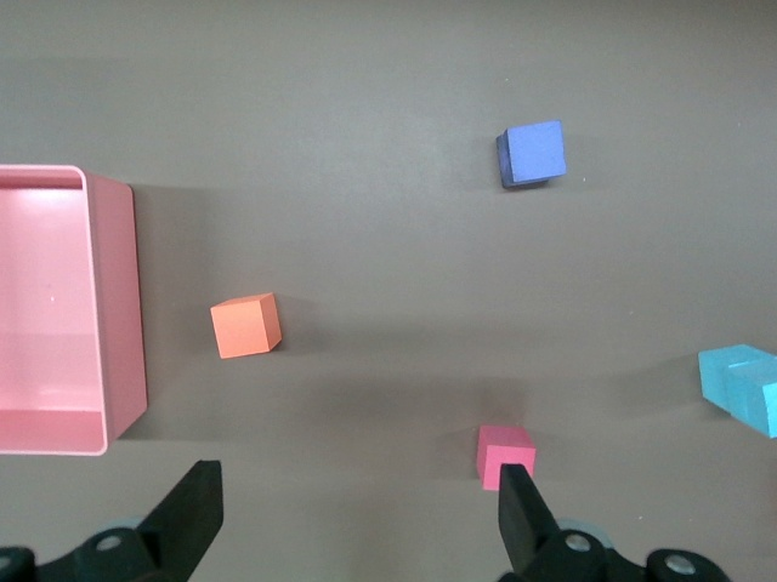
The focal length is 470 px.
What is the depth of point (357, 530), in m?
0.650
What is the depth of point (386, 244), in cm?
58.8
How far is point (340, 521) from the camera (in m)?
0.649
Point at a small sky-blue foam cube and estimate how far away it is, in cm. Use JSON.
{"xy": [529, 150], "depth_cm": 51.0}
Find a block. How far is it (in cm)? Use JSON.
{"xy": [247, 326], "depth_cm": 54.5}
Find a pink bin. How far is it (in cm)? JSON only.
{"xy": [71, 334], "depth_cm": 61.5}
